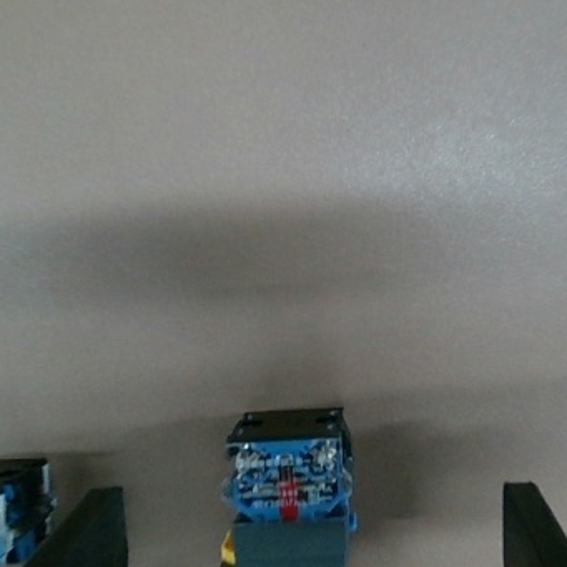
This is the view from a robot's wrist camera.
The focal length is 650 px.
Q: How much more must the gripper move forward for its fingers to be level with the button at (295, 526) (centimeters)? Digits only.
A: 1.8
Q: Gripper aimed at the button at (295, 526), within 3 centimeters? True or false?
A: True.
